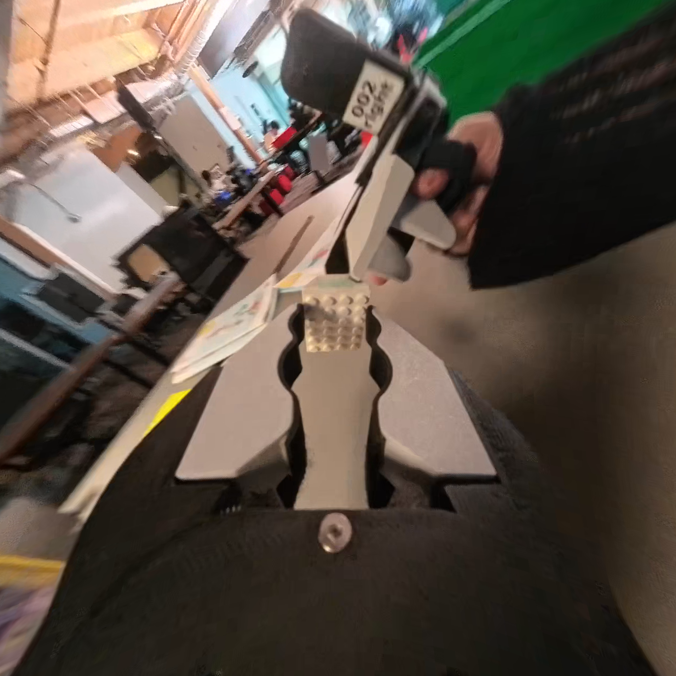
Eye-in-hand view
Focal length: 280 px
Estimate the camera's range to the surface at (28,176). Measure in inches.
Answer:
177.7 in
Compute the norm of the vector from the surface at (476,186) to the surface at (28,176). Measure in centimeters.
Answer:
705.1 cm
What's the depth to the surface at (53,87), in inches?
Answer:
156.2 in
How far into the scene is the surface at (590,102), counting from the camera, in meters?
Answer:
0.161 m
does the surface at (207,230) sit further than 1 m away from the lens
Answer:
yes
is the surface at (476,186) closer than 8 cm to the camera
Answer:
no
